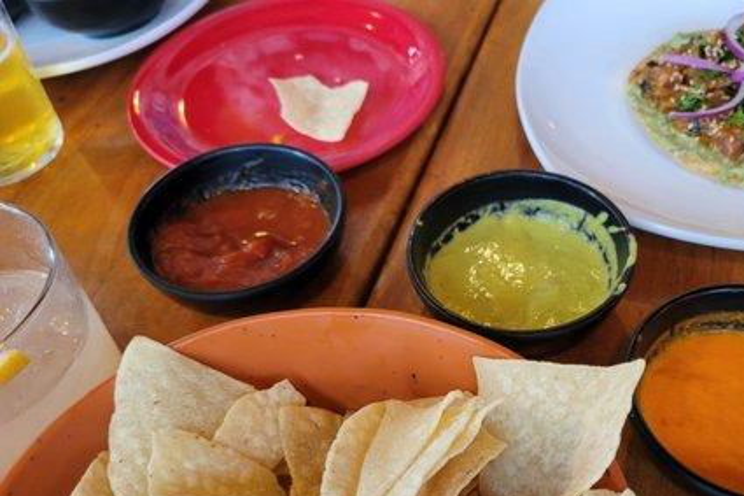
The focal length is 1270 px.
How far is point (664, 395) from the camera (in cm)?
48.8
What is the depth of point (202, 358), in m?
0.46
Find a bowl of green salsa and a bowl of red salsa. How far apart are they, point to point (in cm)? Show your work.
Bowl of green salsa: pixel (520, 255), depth: about 53.6 cm
Bowl of red salsa: pixel (237, 223), depth: about 56.0 cm
Gap across the image: about 12.5 cm
Depth gap = 56.0 - 53.6 = 2.4 cm
Distance = sqrt(gap across the image^2 + depth gap^2) = sqrt(12.5^2 + 2.4^2) = 12.7 cm
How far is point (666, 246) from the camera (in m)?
0.56
